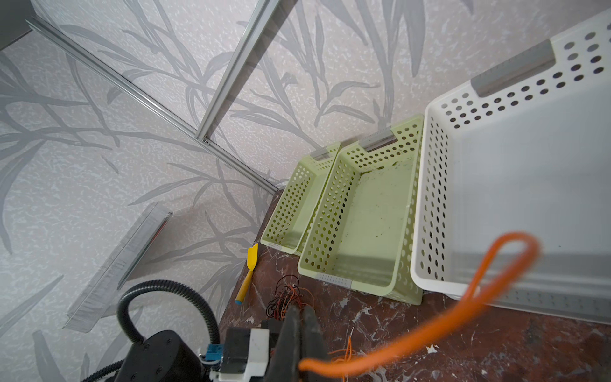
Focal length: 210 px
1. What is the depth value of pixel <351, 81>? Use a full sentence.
Measured from the camera, pixel <351, 81> is 50.0 centimetres away.
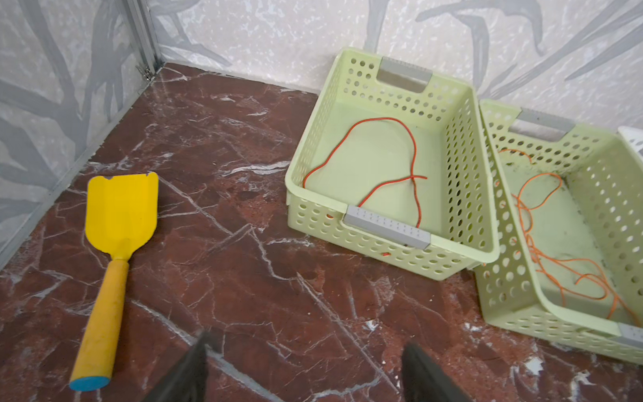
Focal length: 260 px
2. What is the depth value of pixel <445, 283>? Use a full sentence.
Measured from the camera, pixel <445, 283> is 31.9 centimetres away.
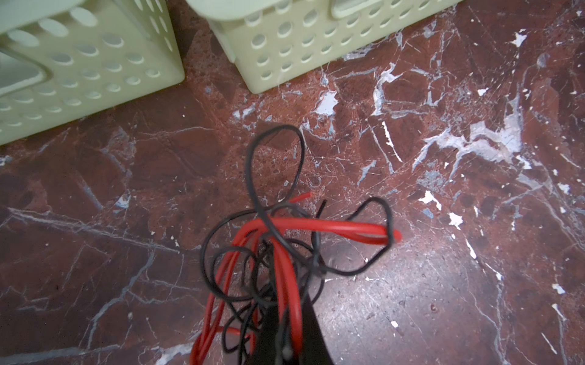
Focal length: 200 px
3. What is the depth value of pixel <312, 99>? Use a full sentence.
Measured from the camera, pixel <312, 99> is 16.1 centimetres away.
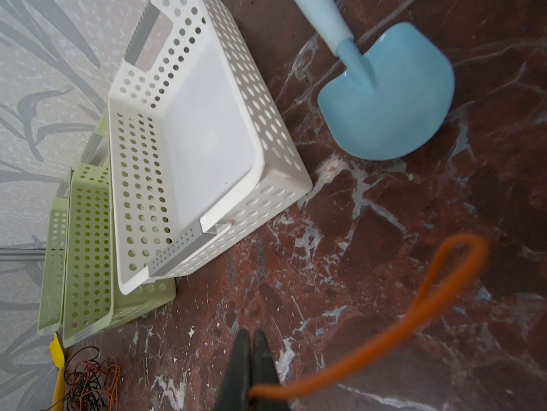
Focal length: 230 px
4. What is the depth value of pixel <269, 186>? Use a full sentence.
Measured from the camera, pixel <269, 186> is 15.9 centimetres away.
